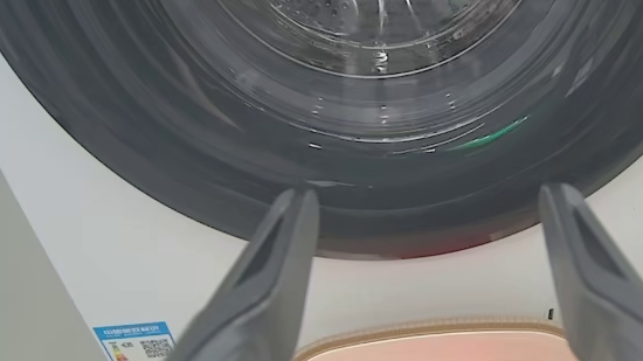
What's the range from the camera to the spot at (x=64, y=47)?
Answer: 346 millimeters from the camera.
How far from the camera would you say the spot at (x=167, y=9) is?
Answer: Its depth is about 378 millimeters.
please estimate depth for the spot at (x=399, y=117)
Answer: 412 millimeters.
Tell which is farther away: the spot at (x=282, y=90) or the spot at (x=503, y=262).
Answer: Looks like the spot at (x=503, y=262).
